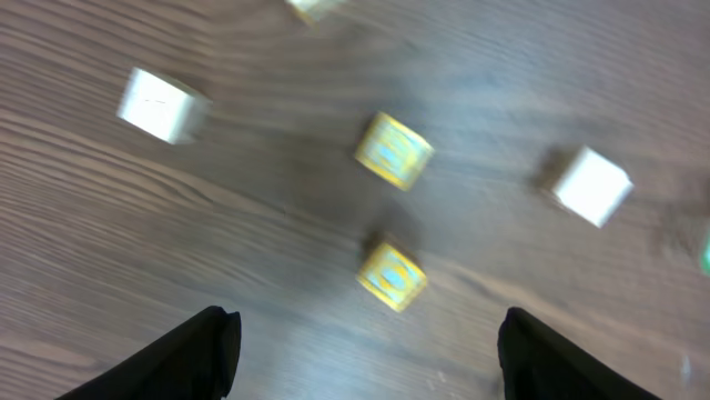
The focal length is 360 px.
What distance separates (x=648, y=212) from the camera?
23.2 cm

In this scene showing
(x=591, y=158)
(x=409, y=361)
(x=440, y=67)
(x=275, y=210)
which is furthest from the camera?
(x=409, y=361)

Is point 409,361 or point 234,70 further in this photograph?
point 409,361

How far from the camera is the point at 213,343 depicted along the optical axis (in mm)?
82

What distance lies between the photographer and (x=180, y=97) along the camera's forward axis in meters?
0.197

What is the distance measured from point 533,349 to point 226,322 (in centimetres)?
7.1

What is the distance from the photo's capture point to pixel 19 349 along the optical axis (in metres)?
0.269

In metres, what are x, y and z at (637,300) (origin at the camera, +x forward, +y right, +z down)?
(0.245, 0.193, 0.068)

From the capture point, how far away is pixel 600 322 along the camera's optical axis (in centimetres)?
24.9

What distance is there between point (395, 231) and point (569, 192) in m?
0.105

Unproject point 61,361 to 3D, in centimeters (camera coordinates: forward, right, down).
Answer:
(27.0, -22.4, 12.2)

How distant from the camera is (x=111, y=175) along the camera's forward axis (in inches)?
9.41

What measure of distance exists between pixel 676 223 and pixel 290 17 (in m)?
0.278

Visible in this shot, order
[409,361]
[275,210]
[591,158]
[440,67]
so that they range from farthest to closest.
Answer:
[409,361], [275,210], [440,67], [591,158]

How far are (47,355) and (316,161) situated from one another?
25.4 centimetres

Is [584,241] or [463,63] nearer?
[463,63]

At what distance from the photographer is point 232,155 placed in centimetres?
23.3

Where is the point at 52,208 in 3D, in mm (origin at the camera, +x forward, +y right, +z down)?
(245, -209, 5)

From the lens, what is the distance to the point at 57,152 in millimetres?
237

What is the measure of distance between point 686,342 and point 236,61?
357 mm

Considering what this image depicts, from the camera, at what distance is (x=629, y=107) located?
0.219m

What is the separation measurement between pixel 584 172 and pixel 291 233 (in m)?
0.180
